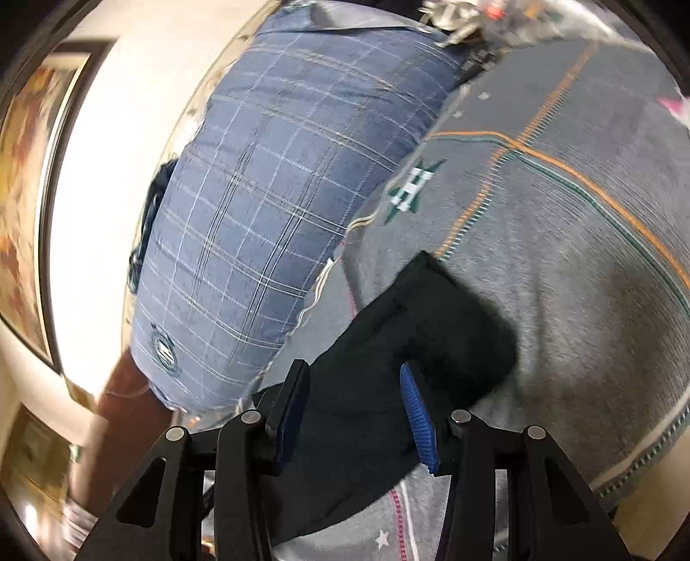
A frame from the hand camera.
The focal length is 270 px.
range to the spot at pixel (423, 411) (metres): 0.083
depth at the spot at pixel (254, 373) (metres): 0.622
the spot at pixel (430, 307) depth value (metres): 0.168
depth of the spot at pixel (156, 122) (metres): 0.543
estimated depth of the spot at pixel (130, 313) (metres): 0.842
sensor-to-spot at pixel (372, 115) distance (metres): 0.396
